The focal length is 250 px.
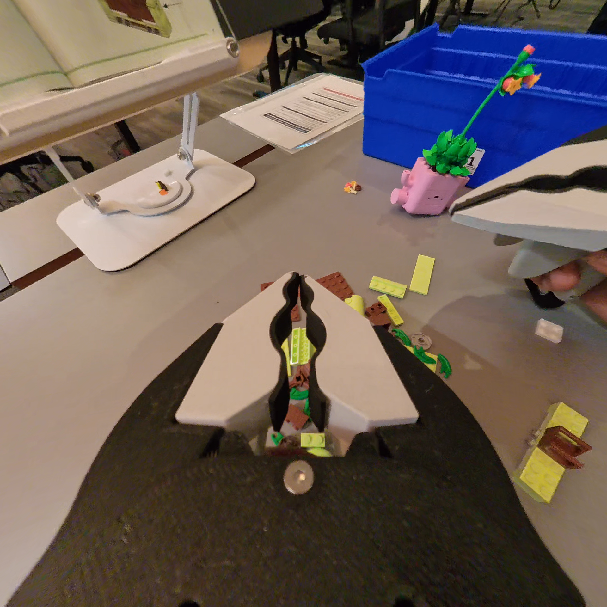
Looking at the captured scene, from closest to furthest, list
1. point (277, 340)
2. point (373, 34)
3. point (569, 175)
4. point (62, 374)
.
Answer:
point (277, 340) < point (569, 175) < point (62, 374) < point (373, 34)

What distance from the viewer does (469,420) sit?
0.064 metres

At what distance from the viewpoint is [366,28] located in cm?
155.8

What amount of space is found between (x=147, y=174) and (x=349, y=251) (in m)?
0.321

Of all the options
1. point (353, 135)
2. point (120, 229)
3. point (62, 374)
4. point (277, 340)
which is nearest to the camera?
point (277, 340)

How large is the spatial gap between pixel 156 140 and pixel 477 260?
2397mm

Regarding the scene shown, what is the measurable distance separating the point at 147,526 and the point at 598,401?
0.277 metres

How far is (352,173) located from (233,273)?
228 millimetres

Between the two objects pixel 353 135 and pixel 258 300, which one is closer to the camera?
pixel 258 300

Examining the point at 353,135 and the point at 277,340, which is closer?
the point at 277,340

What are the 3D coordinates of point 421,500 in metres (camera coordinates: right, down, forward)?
(0.022, 0.036, 0.047)

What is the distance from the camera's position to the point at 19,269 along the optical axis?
0.285m

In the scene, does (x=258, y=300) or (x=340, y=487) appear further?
(x=258, y=300)

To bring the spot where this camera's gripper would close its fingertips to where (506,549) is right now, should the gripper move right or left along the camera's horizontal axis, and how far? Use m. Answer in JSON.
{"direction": "right", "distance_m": 0.033}

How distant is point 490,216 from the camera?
0.404 ft

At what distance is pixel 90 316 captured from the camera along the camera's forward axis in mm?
245

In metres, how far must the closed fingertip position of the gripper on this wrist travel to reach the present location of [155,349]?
0.157

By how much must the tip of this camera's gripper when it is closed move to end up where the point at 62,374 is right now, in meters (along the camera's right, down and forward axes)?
(-0.202, 0.074, 0.061)

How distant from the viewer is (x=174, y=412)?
6.6 cm

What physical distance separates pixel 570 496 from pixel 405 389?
0.182m

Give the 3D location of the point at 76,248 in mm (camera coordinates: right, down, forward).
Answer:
(-269, -65, 302)

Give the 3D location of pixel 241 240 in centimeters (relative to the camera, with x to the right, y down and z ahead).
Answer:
(-7.2, -7.3, 29.4)

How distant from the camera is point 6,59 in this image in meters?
0.154

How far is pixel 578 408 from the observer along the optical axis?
0.180 meters

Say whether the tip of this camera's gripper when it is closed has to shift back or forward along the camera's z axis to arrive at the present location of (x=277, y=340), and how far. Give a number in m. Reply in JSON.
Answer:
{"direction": "back", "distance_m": 0.059}

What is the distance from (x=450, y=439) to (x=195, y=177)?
415 mm

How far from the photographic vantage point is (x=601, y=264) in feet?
0.439
